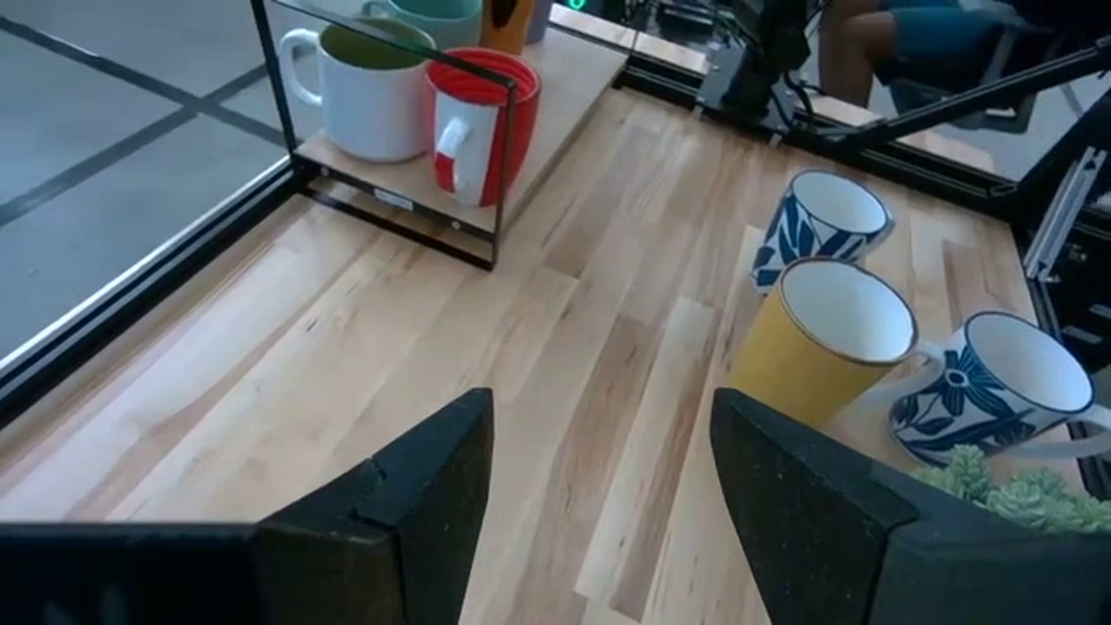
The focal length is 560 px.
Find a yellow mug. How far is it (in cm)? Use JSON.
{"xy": [823, 363], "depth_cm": 35.5}
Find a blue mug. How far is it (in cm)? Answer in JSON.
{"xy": [830, 223], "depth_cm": 47.6}
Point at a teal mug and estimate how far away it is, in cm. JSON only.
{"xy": [453, 35], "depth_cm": 49.6}
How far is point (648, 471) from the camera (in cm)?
40.1
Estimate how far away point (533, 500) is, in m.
0.372
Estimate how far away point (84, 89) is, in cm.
191.5
